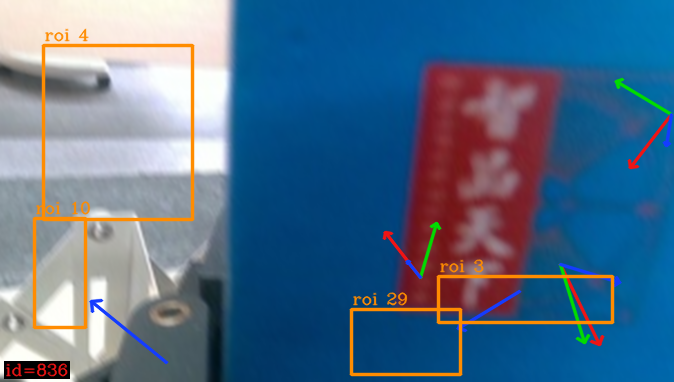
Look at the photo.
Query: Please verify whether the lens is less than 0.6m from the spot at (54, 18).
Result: no
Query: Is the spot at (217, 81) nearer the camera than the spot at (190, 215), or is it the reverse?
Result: the spot at (190, 215)
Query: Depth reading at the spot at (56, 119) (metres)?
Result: 1.54m
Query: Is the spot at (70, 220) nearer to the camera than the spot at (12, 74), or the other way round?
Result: the spot at (70, 220)
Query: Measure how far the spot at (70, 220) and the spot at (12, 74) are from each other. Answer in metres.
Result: 0.83m
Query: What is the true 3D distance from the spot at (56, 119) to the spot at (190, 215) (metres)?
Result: 0.62m
